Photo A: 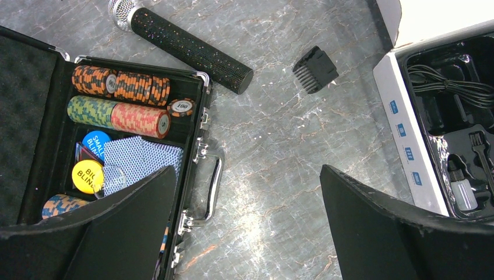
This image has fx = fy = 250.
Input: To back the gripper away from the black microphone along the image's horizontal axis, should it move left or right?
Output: right
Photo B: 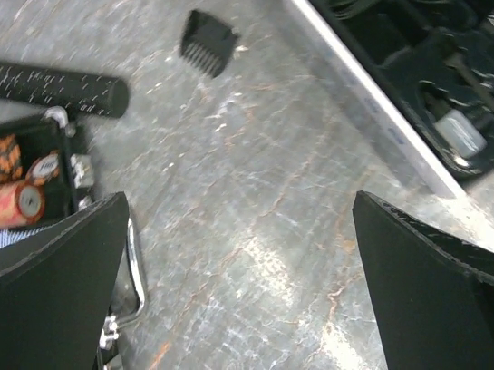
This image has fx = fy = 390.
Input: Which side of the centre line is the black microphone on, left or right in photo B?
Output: left
